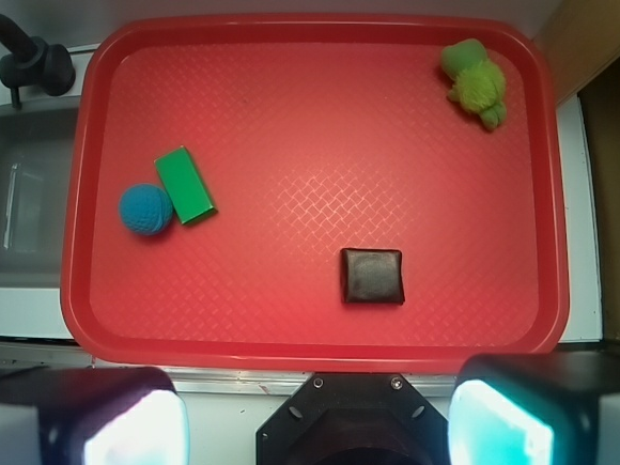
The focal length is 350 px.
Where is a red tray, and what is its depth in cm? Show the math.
Pixel: (301, 96)
Endpoints: (71, 189), (562, 196)
Size in the image = √((562 - 71)² + (196 - 189)²) = 491 px
Actual size ≈ 42.6 cm
Distance = focal length × actual size / size in the image = 350 × 42.6 / 491 = 30.4 cm
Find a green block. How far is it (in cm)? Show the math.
Pixel: (185, 186)
Endpoints: (168, 194), (201, 178)
Size in the image = √((201 - 168)² + (194 - 178)²) = 37 px
Actual size ≈ 3.2 cm
Distance = focal length × actual size / size in the image = 350 × 3.2 / 37 = 30.3 cm
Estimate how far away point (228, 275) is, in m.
0.30
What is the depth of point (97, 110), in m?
0.32
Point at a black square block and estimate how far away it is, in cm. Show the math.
Pixel: (372, 275)
Endpoints: (341, 276), (401, 276)
Size in the image = 401 - 341 = 60 px
Actual size ≈ 4.9 cm
Distance = focal length × actual size / size in the image = 350 × 4.9 / 60 = 28.6 cm
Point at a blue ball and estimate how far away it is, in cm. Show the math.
Pixel: (146, 208)
Endpoints: (119, 210), (172, 210)
Size in the image = 172 - 119 = 53 px
Actual size ≈ 4.3 cm
Distance = focal length × actual size / size in the image = 350 × 4.3 / 53 = 28.4 cm
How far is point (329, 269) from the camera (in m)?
0.30
